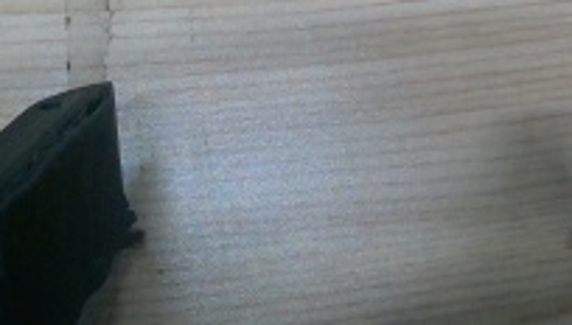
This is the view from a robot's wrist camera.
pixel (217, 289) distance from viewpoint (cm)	9.9
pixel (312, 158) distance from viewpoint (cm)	10.6
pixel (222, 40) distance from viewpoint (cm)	11.5
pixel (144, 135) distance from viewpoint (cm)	10.9
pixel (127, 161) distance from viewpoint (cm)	10.7
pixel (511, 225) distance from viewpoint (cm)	10.1
